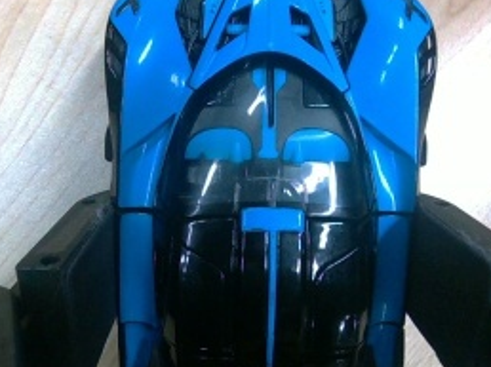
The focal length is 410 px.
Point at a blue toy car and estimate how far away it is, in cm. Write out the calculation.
Position in the image: (273, 67)
Opposite edges: (115, 202), (415, 202)
Size in pixels = 415 − 115 = 300 px
Actual size ≈ 5.7 cm
Distance from the camera = focal length × actual size / size in pixels = 410 × 5.7 / 300 = 7.8 cm
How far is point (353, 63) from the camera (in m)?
0.08
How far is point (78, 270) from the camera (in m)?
0.07
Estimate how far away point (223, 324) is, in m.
0.07
